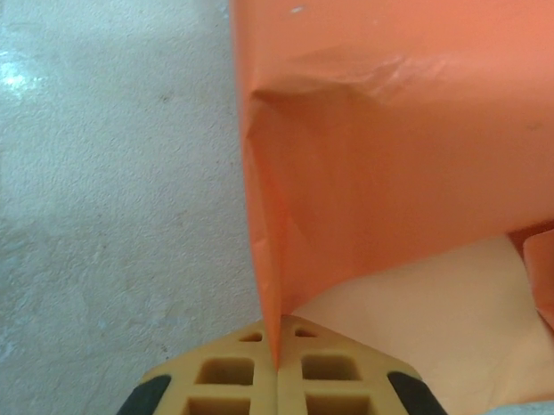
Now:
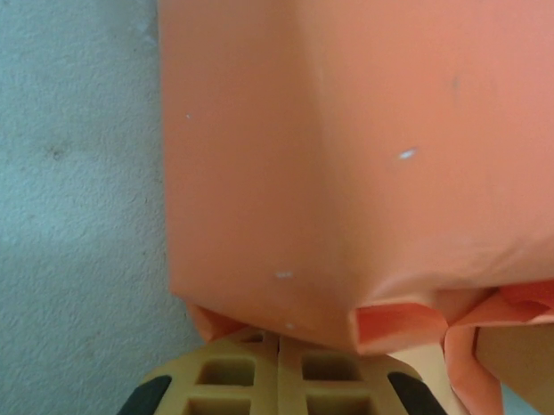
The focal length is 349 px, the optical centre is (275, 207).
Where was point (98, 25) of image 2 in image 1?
[193, 13]
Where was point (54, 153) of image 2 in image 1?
[164, 99]
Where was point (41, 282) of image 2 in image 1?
[153, 177]
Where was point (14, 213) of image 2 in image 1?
[141, 136]
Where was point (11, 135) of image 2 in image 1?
[140, 90]
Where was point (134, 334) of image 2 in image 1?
[208, 215]
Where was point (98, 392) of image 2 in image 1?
[184, 248]
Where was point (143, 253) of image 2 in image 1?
[217, 162]
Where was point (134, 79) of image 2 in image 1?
[216, 45]
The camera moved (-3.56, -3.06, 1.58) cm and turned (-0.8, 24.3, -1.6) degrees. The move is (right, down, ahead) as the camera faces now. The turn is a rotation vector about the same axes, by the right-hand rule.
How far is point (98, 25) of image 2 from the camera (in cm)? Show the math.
Match in image 1: (193, 13)
Lens distortion: small
With the camera's turn undone = (193, 13) rotated by (0.8, -24.3, 1.6) degrees = (13, -43)
Shift in x = 13 − 98 = -85 px
Pixels from centre = 13 − 275 = -262 px
Depth = (focal length × move right − pixels from centre × move ahead) ÷ shift = (349 × (-3.56) − (-262) × 1.58) ÷ (-85) = (-1242.44 − (-413.96)) ÷ (-85) = -828.48 ÷ (-85) = 9.7 cm
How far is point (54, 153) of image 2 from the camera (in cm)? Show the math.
Match in image 1: (164, 99)
Lens distortion: small
With the camera's turn undone = (164, 99) rotated by (0.8, -24.3, 1.6) degrees = (-35, 56)
Shift in y = 56 − 153 = -97 px
Pixels from centre = 56 − 207 = -151 px
Depth = (focal length × move down − pixels from centre × move ahead) ÷ shift = (349 × (-3.06) − (-151) × 1.58) ÷ (-97) = (-1067.94 − (-238.58)) ÷ (-97) = -829.36 ÷ (-97) = 8.6 cm
